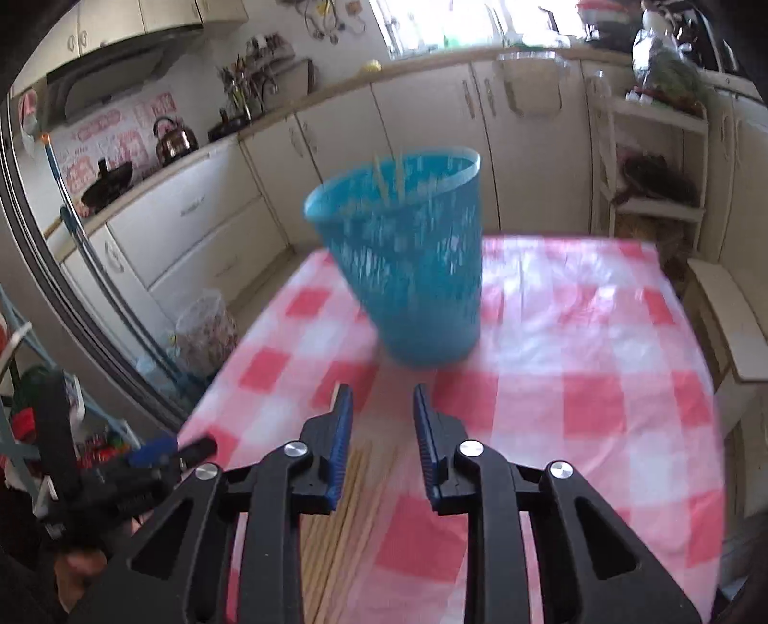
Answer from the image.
Question: open gripper how much for the bucket (millimeters)? Number only.
Answer: 109

Question: What distance separates the loose chopsticks from the camera (millimeters)? Number only.
Answer: 180

Question: Estimate how far the bucket at (408, 269) lies from the loose chopsticks at (346, 514) in the physical scene. Give it in millimeters. Number only.
Answer: 178

